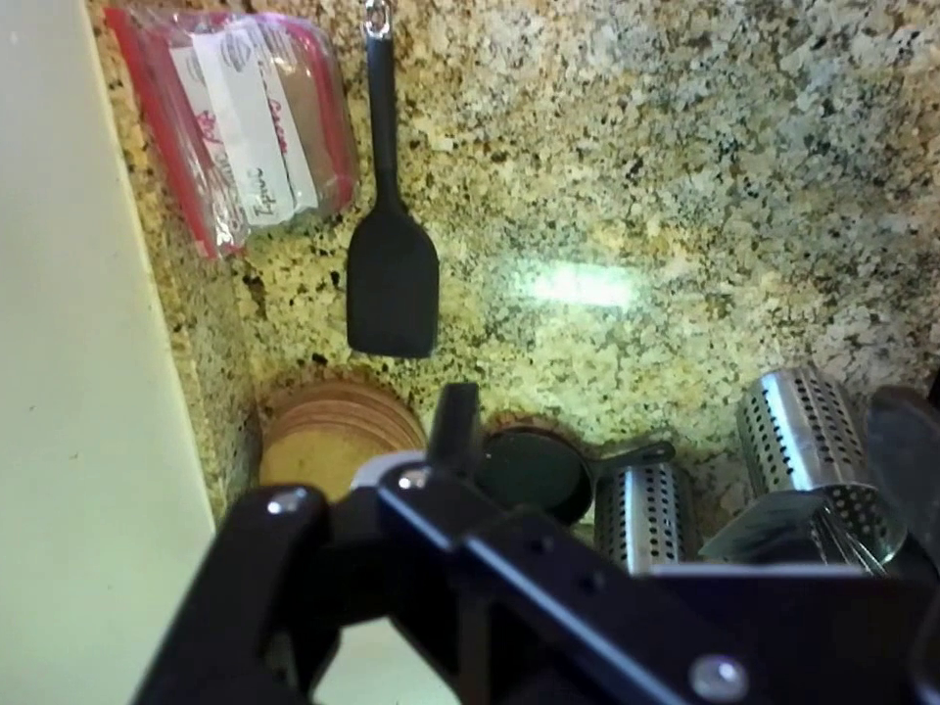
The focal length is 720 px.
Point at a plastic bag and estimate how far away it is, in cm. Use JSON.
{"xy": [236, 71], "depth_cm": 56.2}
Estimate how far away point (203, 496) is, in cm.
77.7
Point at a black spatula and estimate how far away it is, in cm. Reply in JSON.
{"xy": [393, 258], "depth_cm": 71.8}
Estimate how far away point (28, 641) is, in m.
0.538
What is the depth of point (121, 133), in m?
0.584
